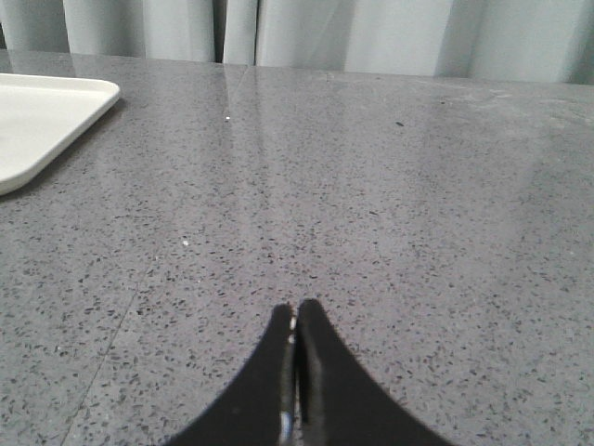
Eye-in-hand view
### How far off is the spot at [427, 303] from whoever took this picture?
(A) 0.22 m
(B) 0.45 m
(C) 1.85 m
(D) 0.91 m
(A)

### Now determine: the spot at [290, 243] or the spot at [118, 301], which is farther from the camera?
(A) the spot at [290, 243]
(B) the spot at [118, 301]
(A)

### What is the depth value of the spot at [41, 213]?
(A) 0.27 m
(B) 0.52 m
(A)

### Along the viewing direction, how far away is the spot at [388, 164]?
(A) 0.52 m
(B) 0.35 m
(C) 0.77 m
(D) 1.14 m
(B)

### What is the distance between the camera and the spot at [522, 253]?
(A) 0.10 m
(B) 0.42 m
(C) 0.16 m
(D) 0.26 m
(D)

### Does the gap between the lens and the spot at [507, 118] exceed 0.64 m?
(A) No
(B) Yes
(A)

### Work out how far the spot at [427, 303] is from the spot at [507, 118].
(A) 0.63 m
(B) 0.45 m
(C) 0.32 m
(C)

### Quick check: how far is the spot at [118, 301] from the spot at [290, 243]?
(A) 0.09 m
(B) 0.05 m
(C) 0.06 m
(A)

